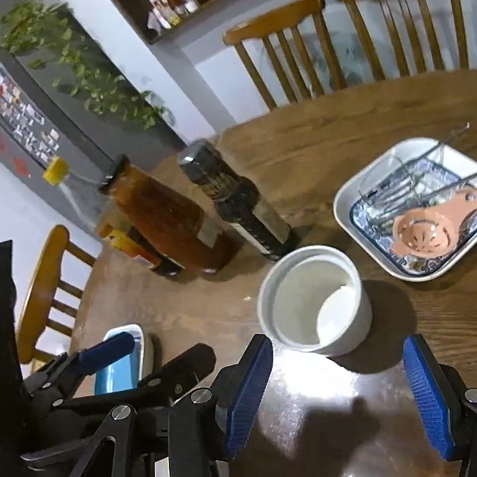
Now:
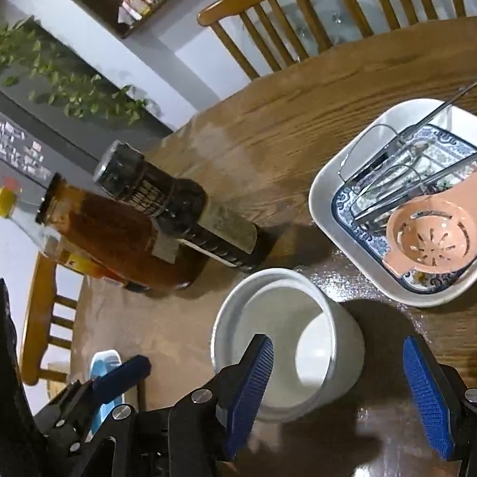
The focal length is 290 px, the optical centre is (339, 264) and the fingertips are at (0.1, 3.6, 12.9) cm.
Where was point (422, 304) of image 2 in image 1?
[414, 280]
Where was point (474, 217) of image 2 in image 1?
[454, 224]
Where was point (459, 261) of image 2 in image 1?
[442, 253]
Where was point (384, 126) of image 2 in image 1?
[393, 158]
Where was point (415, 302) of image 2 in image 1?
[408, 278]
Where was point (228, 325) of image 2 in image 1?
[270, 294]
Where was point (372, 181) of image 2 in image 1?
[381, 197]
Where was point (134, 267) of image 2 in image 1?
[175, 247]
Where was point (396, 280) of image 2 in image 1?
[396, 266]
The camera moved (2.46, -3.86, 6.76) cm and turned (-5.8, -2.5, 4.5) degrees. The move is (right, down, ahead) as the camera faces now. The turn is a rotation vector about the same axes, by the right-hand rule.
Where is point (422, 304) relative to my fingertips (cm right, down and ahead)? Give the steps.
Match in image 1: (414, 280)
Lens distortion: small
With the camera's turn undone = (414, 280) rotated by (5.8, 2.5, -4.5) degrees = (428, 244)
Shift in y = 244 − 304 = -60 px
Pixels from centre = 244 − 264 = -20 px
Depth = (focal length × move down − pixels from centre × move ahead) / shift = (290 × (-3.86) − (-20) × 6.76) / (-60) = (-1119.4 − (-135.2)) / (-60) = -984.2 / (-60) = 16.4 cm
Right of the camera ≈ 4.9 cm
Down from the camera ≈ 2.4 cm
Offset = (right, down, depth) − fingertips = (4.9, 2.4, 16.4) − (0.1, 3.6, 12.9) = (4.8, -1.2, 3.5) cm
Would closing now pinch that exact spot? no
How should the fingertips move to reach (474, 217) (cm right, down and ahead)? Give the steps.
Match in image 1: (454, 224)
Lens distortion: large, but it mostly cancels out here
With the camera's turn undone = (454, 224) rotated by (5.8, 2.5, -4.5) degrees = (467, 183)
Shift in y = 183 − 217 = -34 px
Pixels from centre = 183 − 264 = -81 px
Depth = (focal length × move down − pixels from centre × move ahead) / shift = (290 × (-3.86) − (-81) × 6.76) / (-34) = (-1119.4 − (-547.56)) / (-34) = -571.84 / (-34) = 16.8 cm
Right of the camera ≈ 8.6 cm
Down from the camera ≈ -3.0 cm
Offset = (right, down, depth) − fingertips = (8.6, -3.0, 16.8) − (0.1, 3.6, 12.9) = (8.5, -6.6, 3.9) cm
Would closing now pinch that exact spot? no
